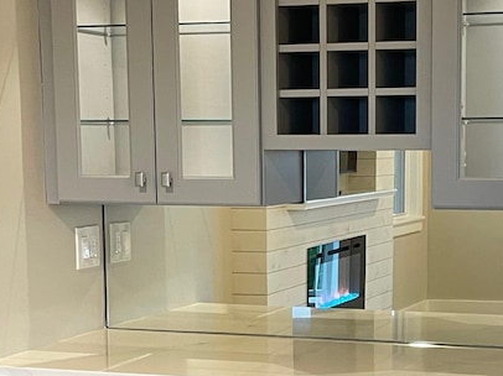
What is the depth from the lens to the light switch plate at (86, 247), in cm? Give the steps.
Opposite edges: (87, 225), (89, 269)
Actual size parallel to the image plane ~ 13.4 cm
Size in pixels = sqrt((89 - 87)**2 + (269 - 225)**2) = 44 px
Focal length ~ 1200 px
Depth = focal length * actual size / size in pixels = 1200 * 13.4 / 44 = 365.5 cm
